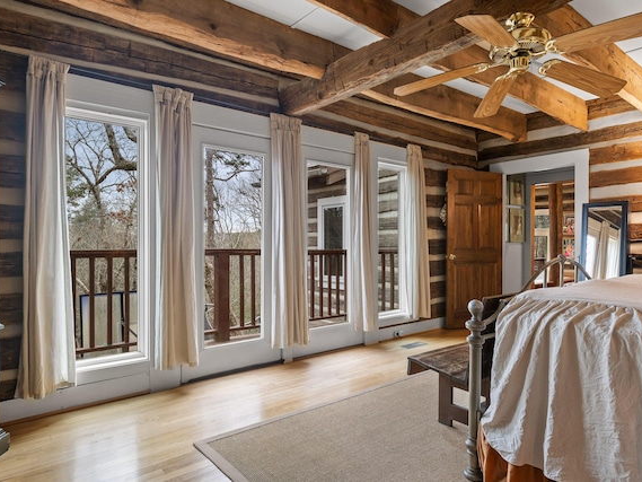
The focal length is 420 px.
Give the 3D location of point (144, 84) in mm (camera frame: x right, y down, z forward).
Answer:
(-1334, -1191, 3195)

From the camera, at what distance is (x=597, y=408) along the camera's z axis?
143cm

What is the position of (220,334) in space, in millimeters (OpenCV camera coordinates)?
(-986, 923, 4126)

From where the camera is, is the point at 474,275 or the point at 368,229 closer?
the point at 368,229

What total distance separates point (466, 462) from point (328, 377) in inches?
61.3

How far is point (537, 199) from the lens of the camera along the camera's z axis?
29.8ft

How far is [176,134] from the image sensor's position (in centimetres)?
327

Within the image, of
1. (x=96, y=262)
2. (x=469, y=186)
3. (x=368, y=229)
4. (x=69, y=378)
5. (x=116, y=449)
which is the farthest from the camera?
(x=469, y=186)

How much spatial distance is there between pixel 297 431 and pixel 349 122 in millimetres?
3165

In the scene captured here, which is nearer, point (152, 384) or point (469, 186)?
point (152, 384)

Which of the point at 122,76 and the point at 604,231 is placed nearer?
the point at 122,76

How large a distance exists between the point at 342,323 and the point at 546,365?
3.05 meters

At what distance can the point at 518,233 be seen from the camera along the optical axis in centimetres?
627

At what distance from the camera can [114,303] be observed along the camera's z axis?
12.9 ft

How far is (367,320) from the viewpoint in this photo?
4478mm

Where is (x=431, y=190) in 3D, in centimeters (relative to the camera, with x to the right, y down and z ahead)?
(144, -66, 539)

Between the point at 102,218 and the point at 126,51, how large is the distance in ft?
4.69

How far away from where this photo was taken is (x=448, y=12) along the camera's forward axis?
8.16 feet

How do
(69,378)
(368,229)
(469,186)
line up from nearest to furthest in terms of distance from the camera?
(69,378), (368,229), (469,186)

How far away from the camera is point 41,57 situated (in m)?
2.76

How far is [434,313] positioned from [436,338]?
558 millimetres

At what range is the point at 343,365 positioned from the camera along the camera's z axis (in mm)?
3912

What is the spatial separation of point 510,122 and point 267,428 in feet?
15.0
